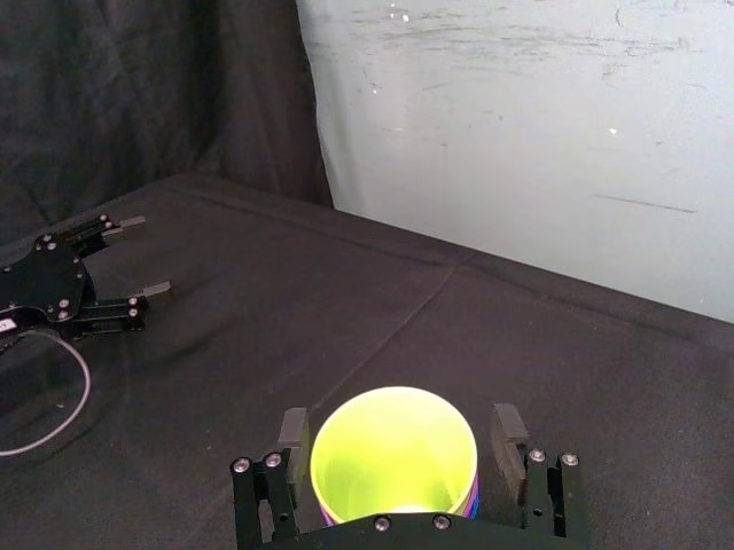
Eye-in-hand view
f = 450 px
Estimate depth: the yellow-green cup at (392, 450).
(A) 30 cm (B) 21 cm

B

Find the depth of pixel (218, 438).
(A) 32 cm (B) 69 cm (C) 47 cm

A

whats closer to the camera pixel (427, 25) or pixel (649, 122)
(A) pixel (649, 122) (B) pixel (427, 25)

A

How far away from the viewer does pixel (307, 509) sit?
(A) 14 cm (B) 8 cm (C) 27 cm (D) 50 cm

C

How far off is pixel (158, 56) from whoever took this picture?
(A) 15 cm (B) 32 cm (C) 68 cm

C

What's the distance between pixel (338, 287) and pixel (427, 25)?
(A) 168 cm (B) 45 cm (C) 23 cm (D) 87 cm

B

